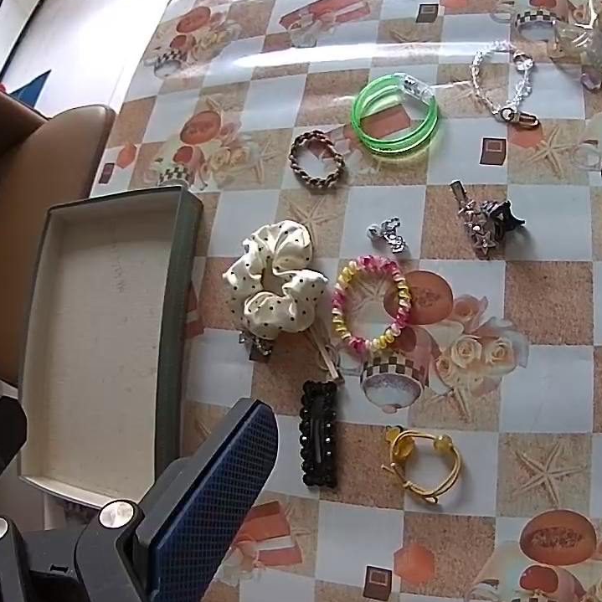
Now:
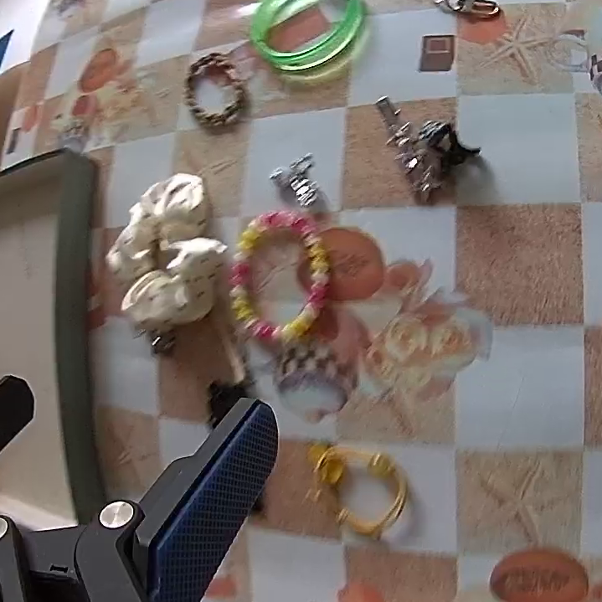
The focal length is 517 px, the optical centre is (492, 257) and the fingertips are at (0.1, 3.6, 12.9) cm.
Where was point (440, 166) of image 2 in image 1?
[496, 232]
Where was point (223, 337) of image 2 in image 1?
[318, 347]
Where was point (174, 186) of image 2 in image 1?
[286, 229]
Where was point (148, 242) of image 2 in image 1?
[260, 269]
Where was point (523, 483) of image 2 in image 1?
[548, 459]
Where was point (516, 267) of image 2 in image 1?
[546, 304]
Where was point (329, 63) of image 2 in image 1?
[412, 150]
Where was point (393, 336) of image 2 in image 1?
[457, 350]
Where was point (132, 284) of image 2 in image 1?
[248, 299]
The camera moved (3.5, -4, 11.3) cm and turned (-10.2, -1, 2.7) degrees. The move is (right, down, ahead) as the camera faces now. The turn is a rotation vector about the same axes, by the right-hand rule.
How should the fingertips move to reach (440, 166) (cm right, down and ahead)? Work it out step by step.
In image 1: (496, 232)
Lens distortion: small
Without the rotation = (496, 232) rotated by (10.2, 1, -2.7) degrees = (502, 138)
Shift in x = 502 − 440 = 62 px
Pixels from centre = 502 − 492 = 10 px
Depth = (focal length × move right − pixels from centre × move ahead) / shift = (517 × 3.5 − 10 × 11.3) / 62 = (1809.5 − 113) / 62 = 1696.5 / 62 = 27.4 cm
Right of the camera = (x − centre x) × depth / focal length = (440 − 492) × 27.4 / 517 = -2.8 cm
Down from the camera = (y − centre y) × depth / focal length = (166 − 257) × 27.4 / 517 = -4.8 cm
From the fingertips = (right, down, depth) − fingertips = (-2.8, -4.8, 27.4) − (0.1, 3.6, 12.9) = (-2.9, -8.4, 14.5) cm
Would the fingertips close on that exact spot? no
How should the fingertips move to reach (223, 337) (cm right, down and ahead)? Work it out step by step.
In image 1: (318, 347)
Lens distortion: too large to triangulate
Depth ≈ 27.7 cm
Right of the camera ≈ -16.1 cm
Down from the camera ≈ 4.8 cm
From the fingertips = (right, down, depth) − fingertips = (-16.1, 4.8, 27.7) − (0.1, 3.6, 12.9) = (-16.2, 1.2, 14.8) cm
Would the fingertips close on that exact spot? no
